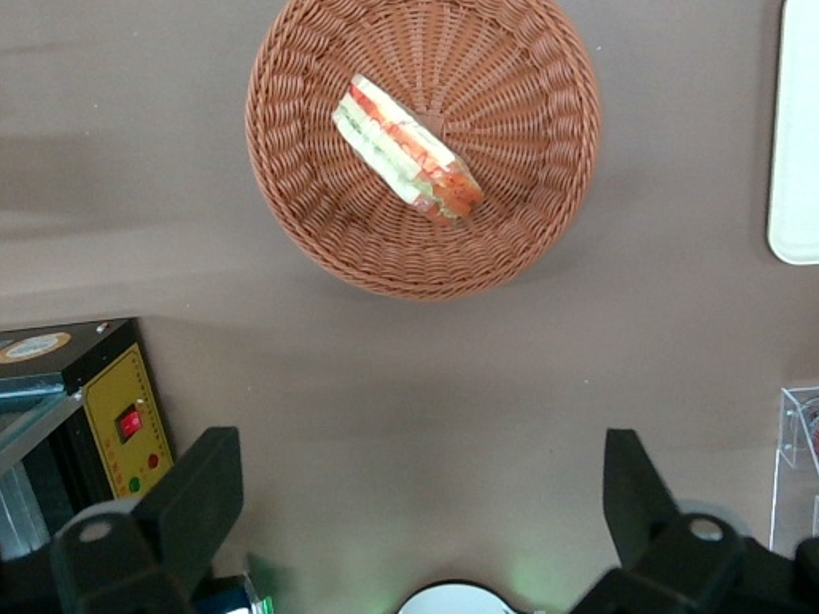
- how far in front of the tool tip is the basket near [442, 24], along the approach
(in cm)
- 39.9 cm
